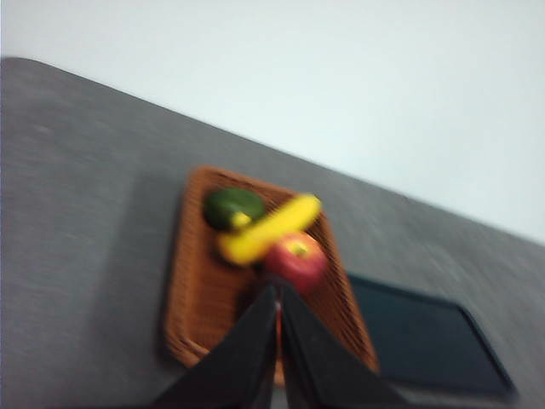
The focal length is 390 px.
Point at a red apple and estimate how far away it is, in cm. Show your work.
Location: (298, 259)
Edge pixels: (274, 244), (322, 276)
Apparent size = sqrt((322 - 274)**2 + (276 - 244)**2) = 58 px
Physical size ~ 6.3 cm
Distance = focal length * physical size / apparent size = 390 * 6.3 / 58 = 42.4 cm
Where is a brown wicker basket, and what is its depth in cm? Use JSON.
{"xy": [210, 291], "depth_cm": 41.5}
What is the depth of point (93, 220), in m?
0.431
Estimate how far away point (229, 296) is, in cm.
42.2
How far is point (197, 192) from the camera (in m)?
0.457
